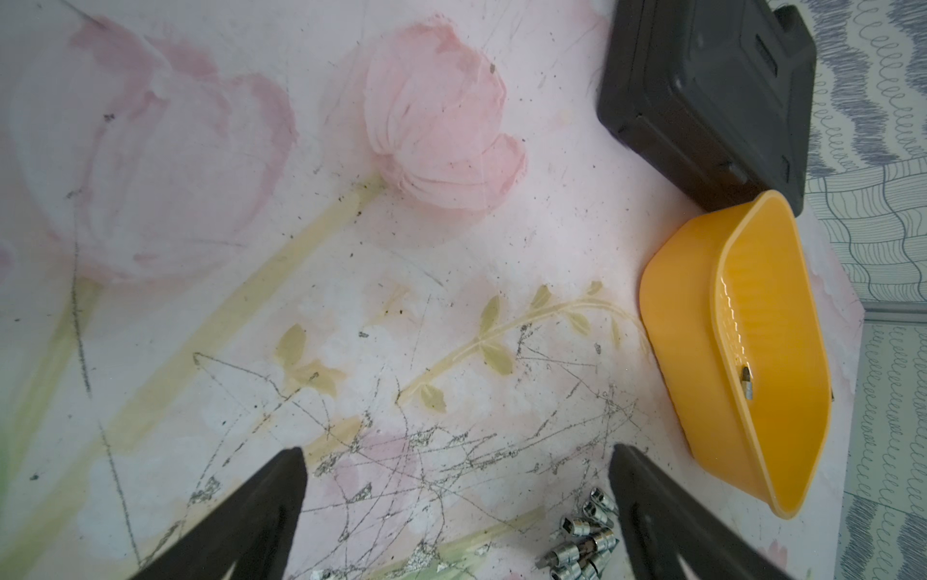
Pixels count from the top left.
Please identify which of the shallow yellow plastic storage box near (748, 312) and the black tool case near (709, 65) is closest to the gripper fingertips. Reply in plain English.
The nearer one: the black tool case.
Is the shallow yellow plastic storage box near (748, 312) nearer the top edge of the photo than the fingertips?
Yes.
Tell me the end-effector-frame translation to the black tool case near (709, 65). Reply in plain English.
The fingertips will meet the black tool case near (709, 65) after a gripper-frame move of 17.4 cm right, 11.2 cm up and 20.1 cm forward.
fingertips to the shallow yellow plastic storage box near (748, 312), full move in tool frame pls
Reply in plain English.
The gripper should go 30.9 cm right, 9.4 cm down and 23.1 cm forward.
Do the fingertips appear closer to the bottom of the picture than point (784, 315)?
Yes.
